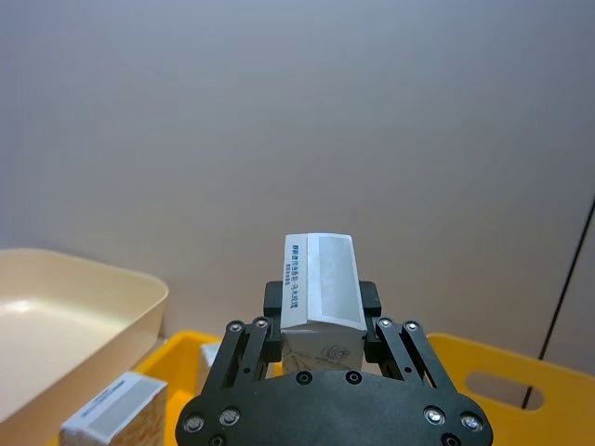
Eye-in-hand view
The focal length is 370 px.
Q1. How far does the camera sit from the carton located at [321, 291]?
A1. About 0.156 metres

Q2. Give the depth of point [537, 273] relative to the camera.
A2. About 0.397 metres

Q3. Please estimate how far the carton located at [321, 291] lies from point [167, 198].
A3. About 0.369 metres

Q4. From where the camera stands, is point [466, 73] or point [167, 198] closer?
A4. Point [466, 73]

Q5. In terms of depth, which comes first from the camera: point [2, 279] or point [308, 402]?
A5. Point [308, 402]

